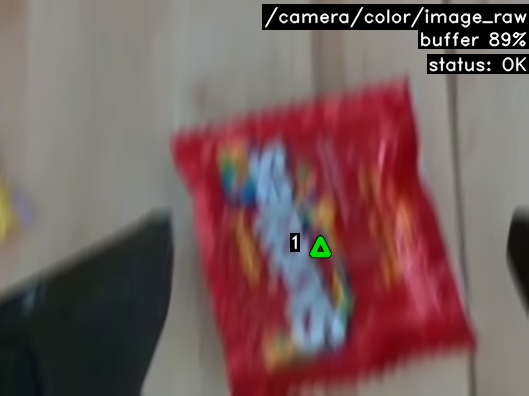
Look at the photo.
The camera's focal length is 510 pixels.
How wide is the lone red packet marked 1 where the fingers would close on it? 0.069 meters
